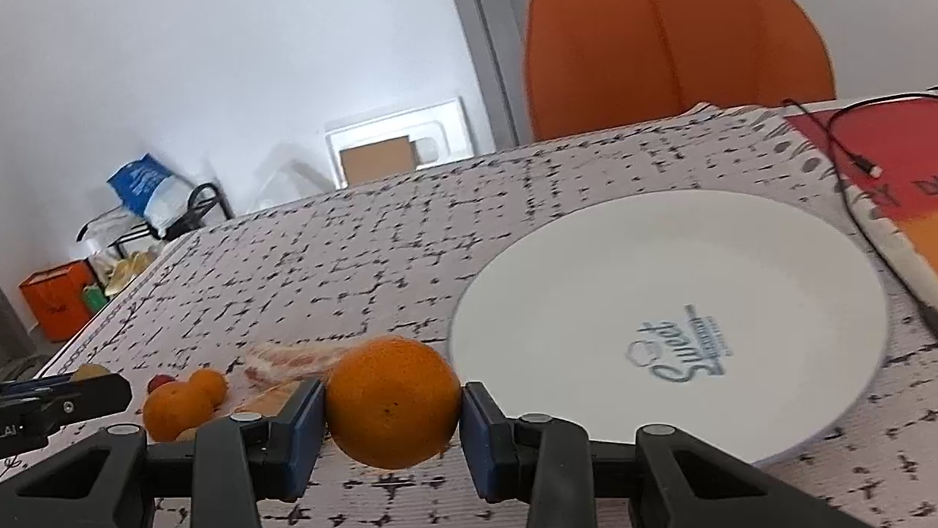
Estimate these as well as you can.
camera fixed. does the white plate @ <731, 319> move left or right to get centred horizontally?
Left
Is the white plate @ <731, 319> closer to the camera than the orange @ <389, 394>? Answer closer if so, farther if not.
Farther
Compared to the orange @ <389, 394>, does the white plate @ <731, 319> lie to the left or the right in this wrist-camera image?
Right
In terms of width, is the orange @ <389, 394> larger than 4 cm?
Nope
